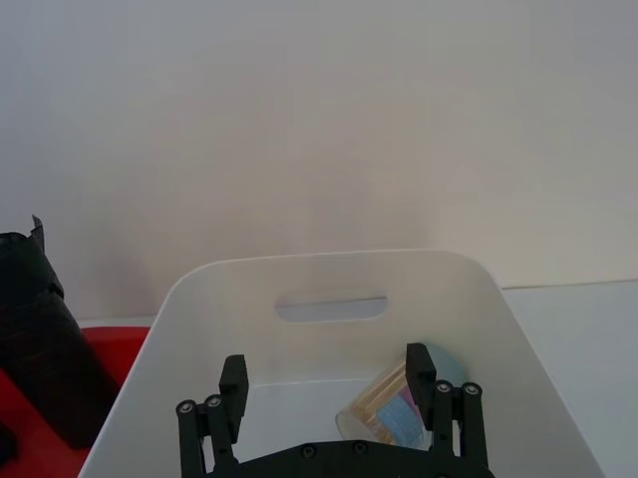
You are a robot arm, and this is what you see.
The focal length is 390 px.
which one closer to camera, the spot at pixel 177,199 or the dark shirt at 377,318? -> The camera can't see the dark shirt from here.
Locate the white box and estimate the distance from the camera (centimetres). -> 329,290, 27.5 cm
